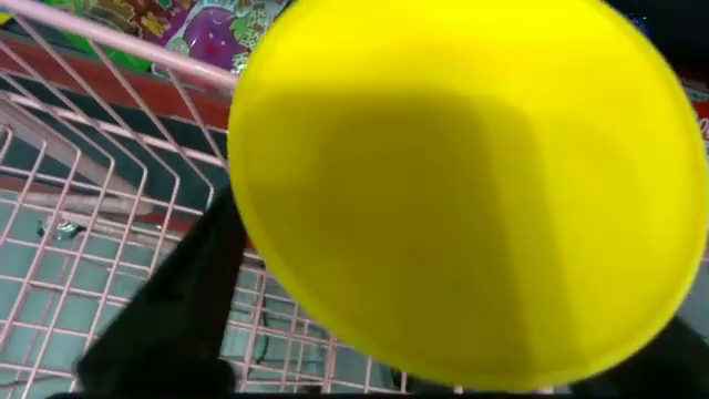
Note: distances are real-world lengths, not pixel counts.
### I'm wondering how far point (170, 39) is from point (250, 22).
Around 8.4 centimetres.

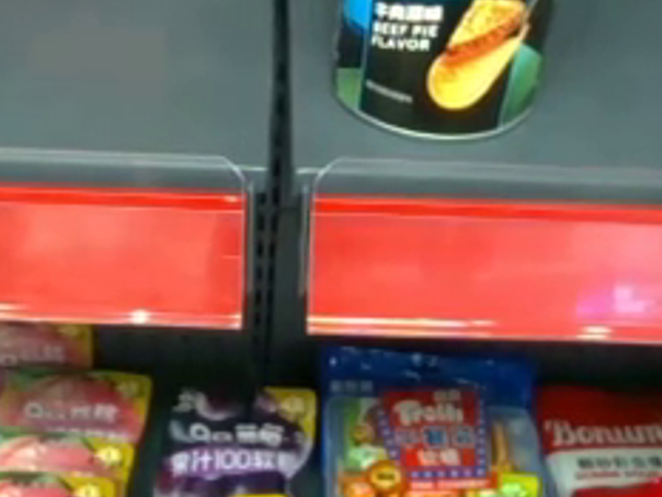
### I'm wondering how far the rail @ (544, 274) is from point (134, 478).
Around 45.7 centimetres.

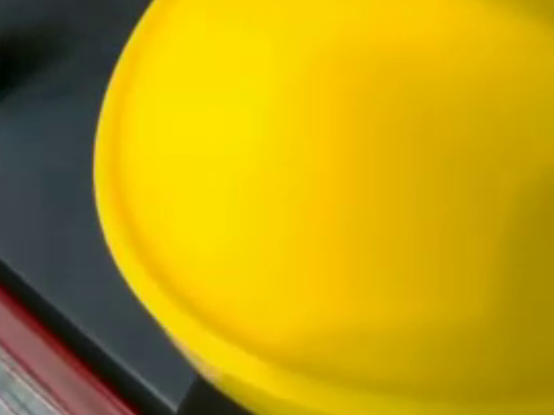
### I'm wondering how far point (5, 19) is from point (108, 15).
Around 6.3 centimetres.

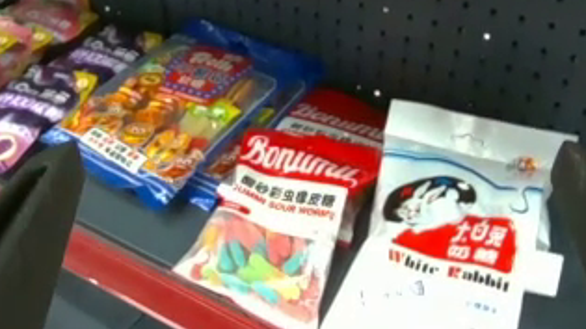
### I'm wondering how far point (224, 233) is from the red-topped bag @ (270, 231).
Around 3.9 centimetres.

